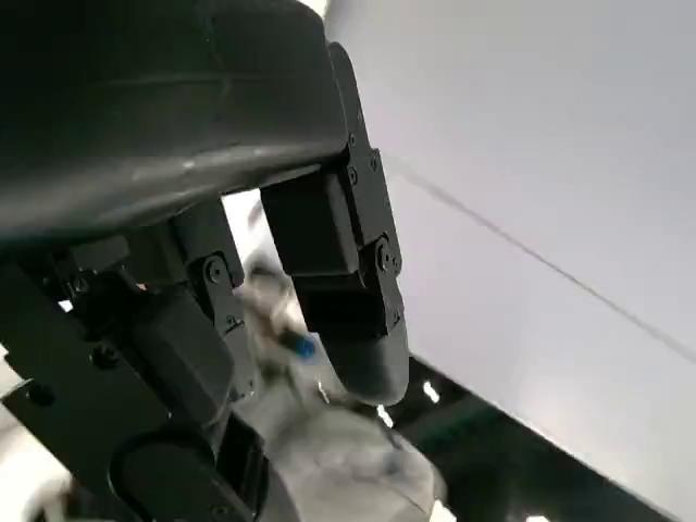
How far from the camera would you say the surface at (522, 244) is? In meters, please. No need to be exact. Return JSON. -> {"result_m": 0.64}
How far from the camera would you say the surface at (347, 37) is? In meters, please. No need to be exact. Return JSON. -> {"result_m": 0.53}
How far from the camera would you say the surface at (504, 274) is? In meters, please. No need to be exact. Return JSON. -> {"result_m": 0.69}
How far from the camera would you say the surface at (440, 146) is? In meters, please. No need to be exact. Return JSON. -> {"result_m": 0.59}
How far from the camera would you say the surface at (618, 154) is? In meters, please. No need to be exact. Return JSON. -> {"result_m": 0.50}
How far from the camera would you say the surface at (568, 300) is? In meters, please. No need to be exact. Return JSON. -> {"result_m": 0.67}
